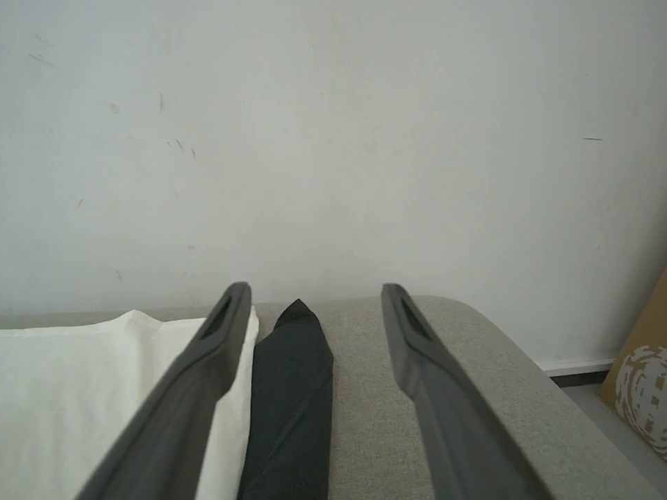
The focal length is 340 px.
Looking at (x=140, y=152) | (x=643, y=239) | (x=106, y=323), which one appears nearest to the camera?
(x=106, y=323)

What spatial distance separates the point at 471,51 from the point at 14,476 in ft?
2.238

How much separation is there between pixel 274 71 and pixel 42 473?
1.611 ft

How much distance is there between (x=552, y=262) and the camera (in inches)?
27.17

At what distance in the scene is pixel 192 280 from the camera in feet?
1.906

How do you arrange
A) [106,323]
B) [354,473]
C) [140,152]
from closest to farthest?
[354,473] → [106,323] → [140,152]

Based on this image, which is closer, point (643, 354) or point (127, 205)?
point (127, 205)

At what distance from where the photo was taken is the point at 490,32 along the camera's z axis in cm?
49.1

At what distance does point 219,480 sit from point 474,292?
58.5 centimetres

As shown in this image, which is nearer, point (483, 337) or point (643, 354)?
point (483, 337)

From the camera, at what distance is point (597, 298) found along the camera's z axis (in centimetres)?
75.4

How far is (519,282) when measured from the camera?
2.303ft

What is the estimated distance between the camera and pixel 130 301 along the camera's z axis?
1.893 ft

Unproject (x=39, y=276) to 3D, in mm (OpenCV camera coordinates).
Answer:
(-487, 43, 531)

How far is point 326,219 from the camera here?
573 millimetres

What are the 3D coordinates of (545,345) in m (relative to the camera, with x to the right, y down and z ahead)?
(0.482, 0.218, 0.797)

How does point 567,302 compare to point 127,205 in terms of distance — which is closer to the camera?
point 127,205

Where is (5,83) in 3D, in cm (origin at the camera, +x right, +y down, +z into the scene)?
(-43.5, -22.1, 41.2)

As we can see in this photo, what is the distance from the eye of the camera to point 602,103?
56.4 centimetres

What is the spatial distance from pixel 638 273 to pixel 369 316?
660 mm

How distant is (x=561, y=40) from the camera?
51.1 cm

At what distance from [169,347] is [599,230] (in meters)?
0.772

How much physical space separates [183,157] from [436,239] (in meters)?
0.444
